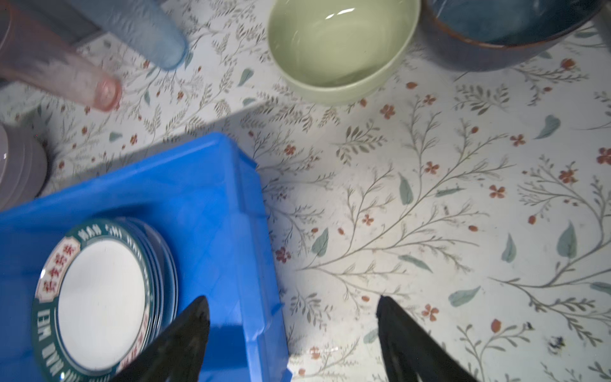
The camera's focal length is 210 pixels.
Best lateral move for the gripper to clear the blue bin at (192, 190): right.
For the dark bowl at (508, 23) to get to the plate at (92, 305), it must be dragged across the image to the left.
